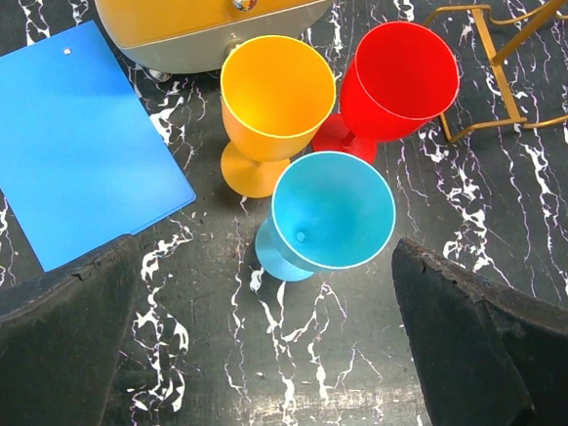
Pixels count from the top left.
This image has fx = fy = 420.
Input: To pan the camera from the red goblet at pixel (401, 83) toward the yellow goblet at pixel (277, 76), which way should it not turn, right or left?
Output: right
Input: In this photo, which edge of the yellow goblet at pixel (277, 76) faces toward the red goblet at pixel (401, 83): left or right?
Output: right
